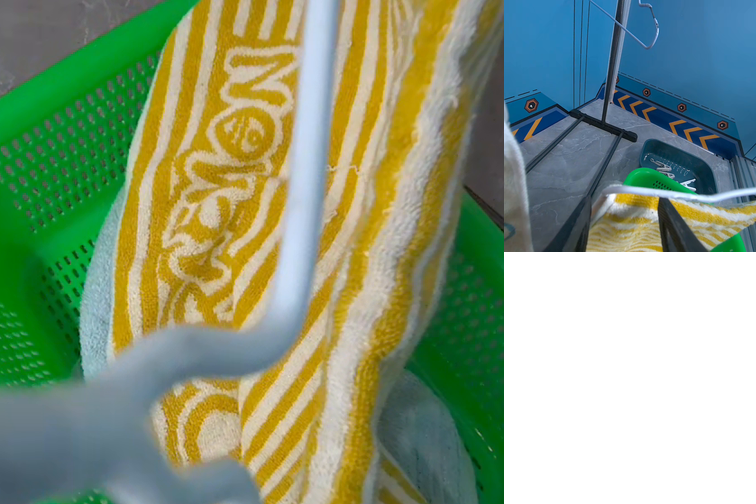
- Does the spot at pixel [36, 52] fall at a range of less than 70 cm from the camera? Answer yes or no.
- yes
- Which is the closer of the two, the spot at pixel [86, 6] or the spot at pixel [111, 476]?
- the spot at pixel [111, 476]
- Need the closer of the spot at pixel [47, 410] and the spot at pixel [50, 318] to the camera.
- the spot at pixel [47, 410]
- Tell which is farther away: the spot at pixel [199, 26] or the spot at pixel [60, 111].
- the spot at pixel [60, 111]
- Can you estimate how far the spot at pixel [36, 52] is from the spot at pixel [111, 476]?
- 48.6 cm
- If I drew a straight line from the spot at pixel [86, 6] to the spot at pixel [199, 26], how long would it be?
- 23.8 cm
